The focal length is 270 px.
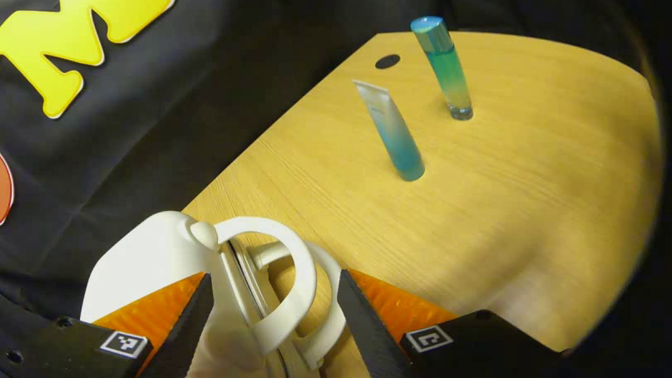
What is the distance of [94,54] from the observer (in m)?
0.211

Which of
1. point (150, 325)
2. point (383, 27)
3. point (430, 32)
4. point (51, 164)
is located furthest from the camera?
point (383, 27)

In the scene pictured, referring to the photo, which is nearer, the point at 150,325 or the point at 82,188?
the point at 150,325

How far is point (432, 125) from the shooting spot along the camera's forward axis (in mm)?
282

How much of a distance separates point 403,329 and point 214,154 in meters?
0.444

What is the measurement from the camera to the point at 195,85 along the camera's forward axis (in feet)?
1.137

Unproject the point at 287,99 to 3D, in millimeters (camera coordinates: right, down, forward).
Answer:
(-87, -192, 464)

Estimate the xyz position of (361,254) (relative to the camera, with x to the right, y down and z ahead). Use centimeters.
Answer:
(2.5, 6.8, 23.4)

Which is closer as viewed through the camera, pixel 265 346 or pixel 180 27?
pixel 265 346

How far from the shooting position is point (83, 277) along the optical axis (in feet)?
1.252

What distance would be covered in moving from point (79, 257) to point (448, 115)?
0.741 m

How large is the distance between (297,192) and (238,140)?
20.6 centimetres

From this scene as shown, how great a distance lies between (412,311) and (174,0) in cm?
48.7

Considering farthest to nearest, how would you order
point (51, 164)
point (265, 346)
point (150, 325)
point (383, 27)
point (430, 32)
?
point (383, 27) → point (51, 164) → point (430, 32) → point (265, 346) → point (150, 325)

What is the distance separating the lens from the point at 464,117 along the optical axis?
0.259 m

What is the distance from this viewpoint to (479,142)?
239 millimetres

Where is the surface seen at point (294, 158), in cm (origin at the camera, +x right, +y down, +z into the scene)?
(-5.8, -4.9, 36.9)

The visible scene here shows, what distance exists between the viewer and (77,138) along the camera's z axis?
10.15 inches

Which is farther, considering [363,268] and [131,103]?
[131,103]

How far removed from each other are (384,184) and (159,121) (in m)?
0.356

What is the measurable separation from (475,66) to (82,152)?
2.054ft

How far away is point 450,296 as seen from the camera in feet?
0.572

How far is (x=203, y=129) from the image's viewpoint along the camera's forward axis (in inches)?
15.57
